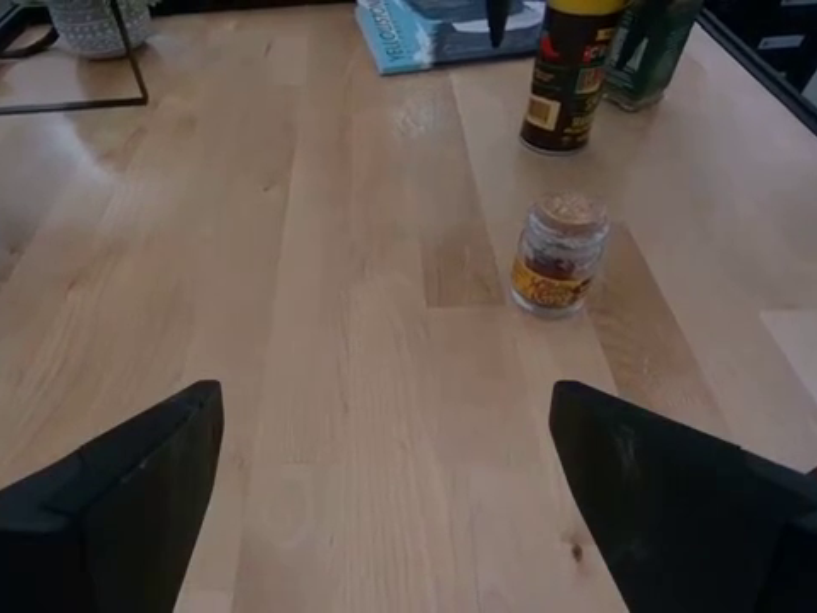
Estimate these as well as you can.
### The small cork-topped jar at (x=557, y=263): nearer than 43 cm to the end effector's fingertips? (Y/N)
Y

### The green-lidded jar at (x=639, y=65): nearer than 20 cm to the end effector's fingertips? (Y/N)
N

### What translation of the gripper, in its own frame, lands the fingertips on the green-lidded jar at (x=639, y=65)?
right 21.1 cm, up 9.0 cm, forward 34.8 cm

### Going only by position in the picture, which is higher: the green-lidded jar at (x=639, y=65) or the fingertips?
the green-lidded jar at (x=639, y=65)

